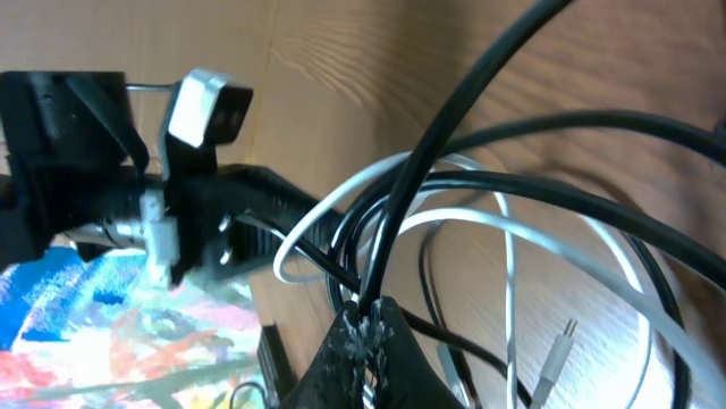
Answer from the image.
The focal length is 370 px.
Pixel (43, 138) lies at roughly 224 mm from the camera.
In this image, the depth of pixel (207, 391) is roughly 1129 mm.
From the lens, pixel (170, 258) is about 209 mm away.
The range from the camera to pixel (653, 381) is 152 mm.
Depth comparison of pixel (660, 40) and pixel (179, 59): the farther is pixel (179, 59).
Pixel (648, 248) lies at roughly 157 mm from the camera.
